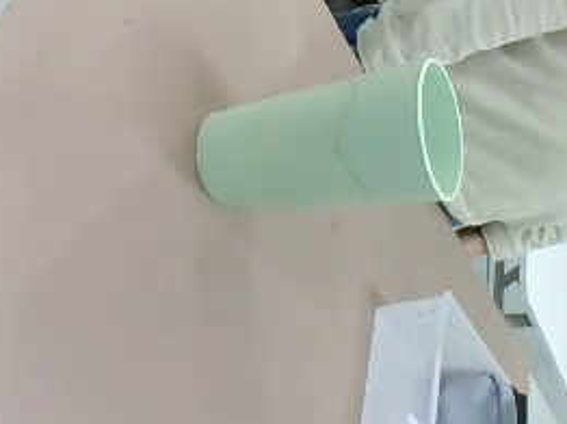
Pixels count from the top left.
Depth-wise, of the spot at pixel [50, 223] and the spot at pixel [148, 154], the nearer is the spot at pixel [50, 223].
The offset in depth of the cup near [325, 148] relative to the spot at pixel [20, 20] is 7.5 centimeters.
Weighing the spot at pixel [148, 141] against the spot at pixel [27, 83] for camera distance, the nearer is the spot at pixel [27, 83].
From the lens, the spot at pixel [89, 1] is about 43.4 centimeters away.
The spot at pixel [239, 178] is at a depth of 50.2 centimeters.
The straight-line distance between the cup near [325, 148] and the spot at pixel [148, 141] is 10.9 centimeters.
